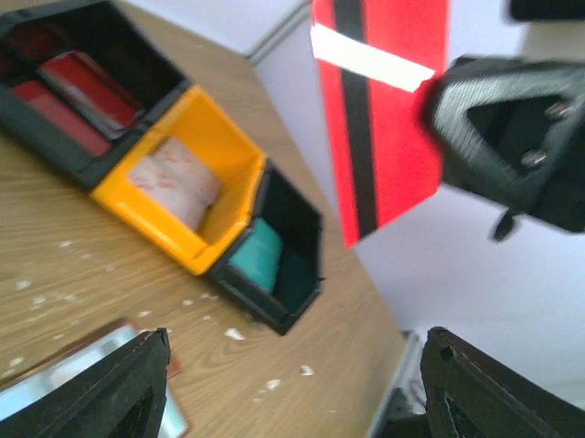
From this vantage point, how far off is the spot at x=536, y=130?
15.2 centimeters
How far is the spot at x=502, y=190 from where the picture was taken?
15.5 centimeters
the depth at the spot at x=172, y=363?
30.2 centimeters
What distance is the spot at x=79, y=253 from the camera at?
29.2 centimeters
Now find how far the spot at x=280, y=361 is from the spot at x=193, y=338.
12.2 centimeters
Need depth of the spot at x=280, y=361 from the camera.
41.4 centimeters
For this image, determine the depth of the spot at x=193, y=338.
33.8 centimeters
